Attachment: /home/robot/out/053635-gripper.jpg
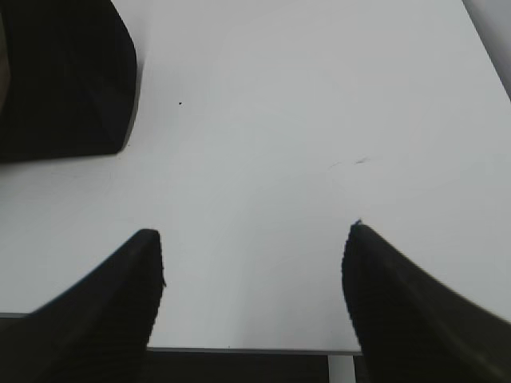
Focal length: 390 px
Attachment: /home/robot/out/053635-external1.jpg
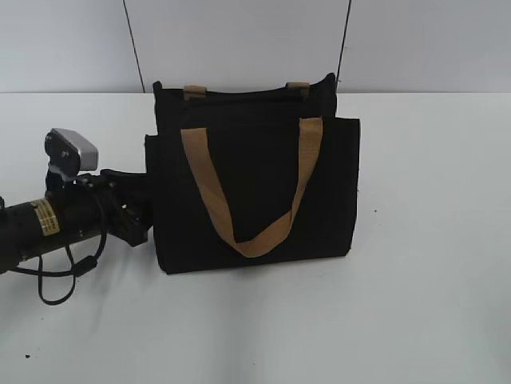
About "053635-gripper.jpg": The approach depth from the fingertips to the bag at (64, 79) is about 247mm.
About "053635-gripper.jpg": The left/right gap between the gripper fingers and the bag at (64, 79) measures 157mm to the left.
